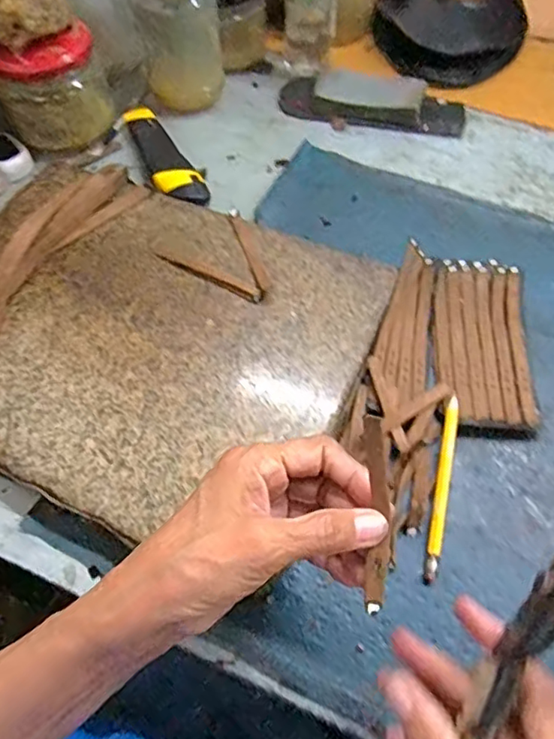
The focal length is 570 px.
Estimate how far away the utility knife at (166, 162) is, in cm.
53.7
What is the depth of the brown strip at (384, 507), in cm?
26.4
